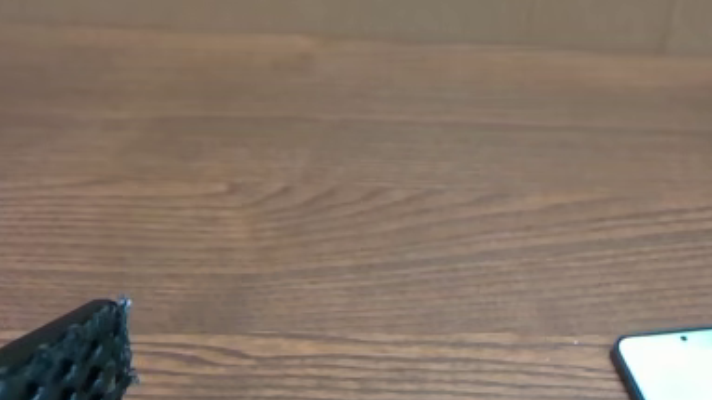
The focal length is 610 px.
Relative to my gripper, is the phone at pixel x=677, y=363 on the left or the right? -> right
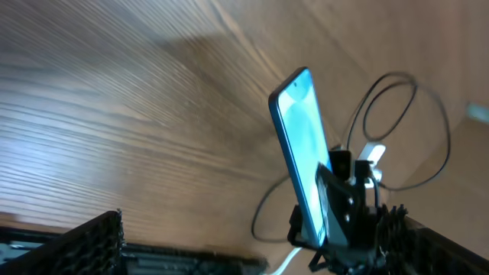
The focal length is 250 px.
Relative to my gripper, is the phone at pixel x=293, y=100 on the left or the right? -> right
